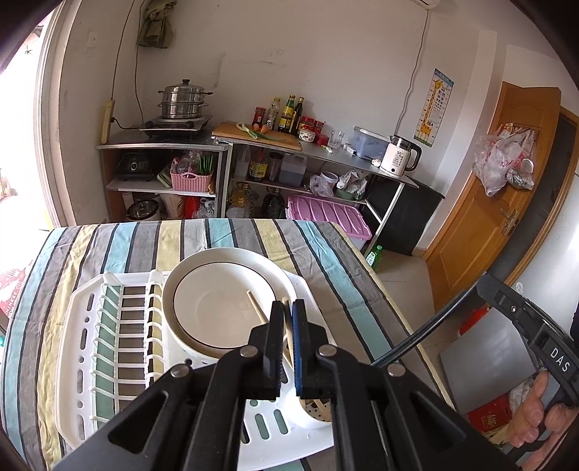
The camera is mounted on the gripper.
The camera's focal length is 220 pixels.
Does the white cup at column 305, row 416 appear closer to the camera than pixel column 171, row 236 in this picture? yep
